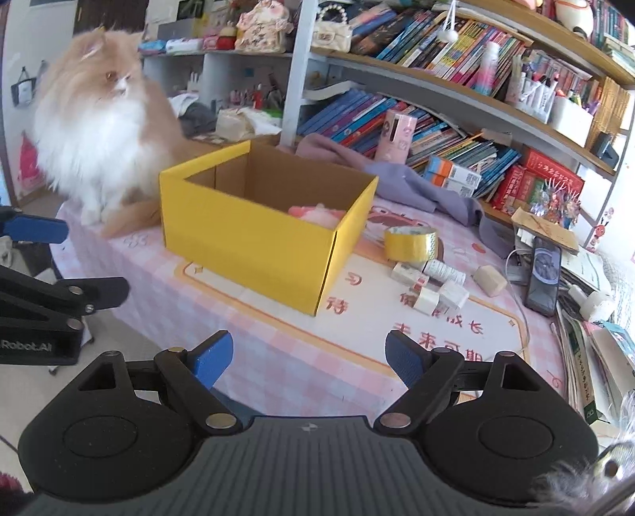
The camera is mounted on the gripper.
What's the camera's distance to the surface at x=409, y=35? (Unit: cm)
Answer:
About 59 cm.
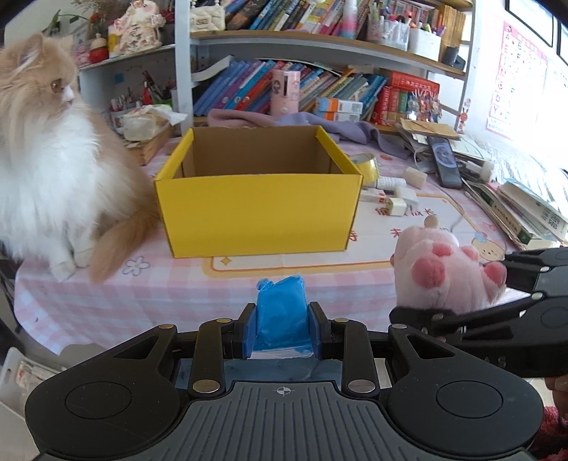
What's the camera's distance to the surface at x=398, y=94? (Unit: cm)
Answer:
About 81 cm.
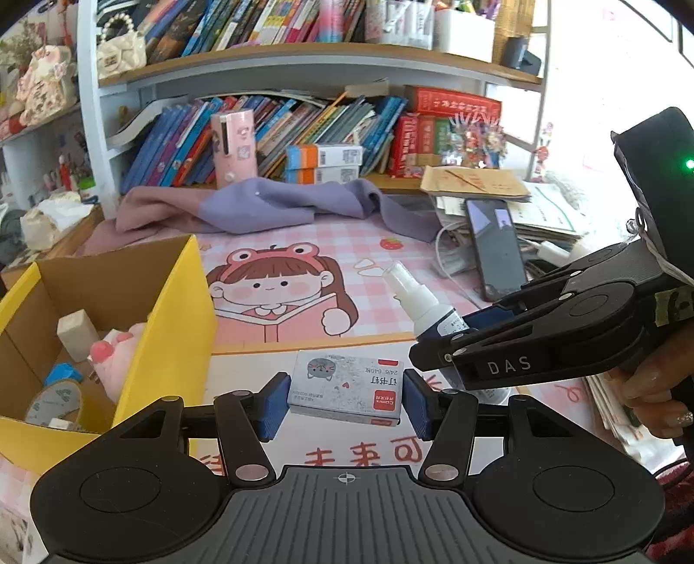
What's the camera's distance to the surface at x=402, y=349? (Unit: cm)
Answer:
About 34 cm.
